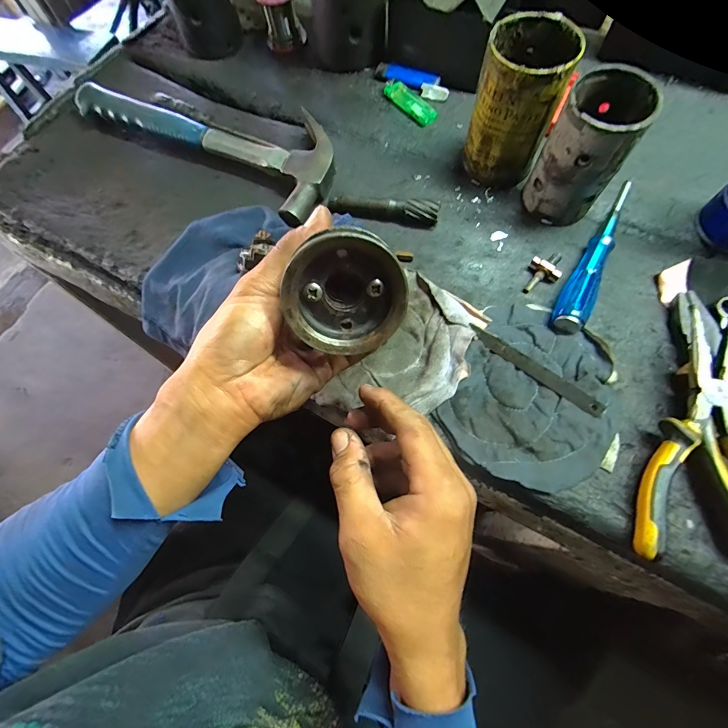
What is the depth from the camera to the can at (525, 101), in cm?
34.9
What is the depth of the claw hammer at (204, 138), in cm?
42.9
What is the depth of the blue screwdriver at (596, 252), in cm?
34.3
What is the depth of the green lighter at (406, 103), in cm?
43.0
